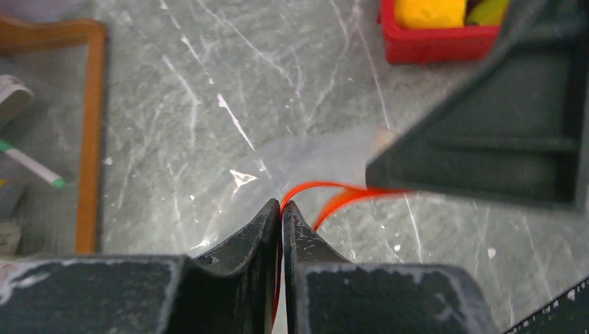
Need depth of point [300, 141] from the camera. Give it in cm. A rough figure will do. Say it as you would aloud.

thirty-nine centimetres

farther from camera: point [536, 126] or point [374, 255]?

point [374, 255]

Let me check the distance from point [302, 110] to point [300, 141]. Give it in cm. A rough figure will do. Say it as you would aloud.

four centimetres

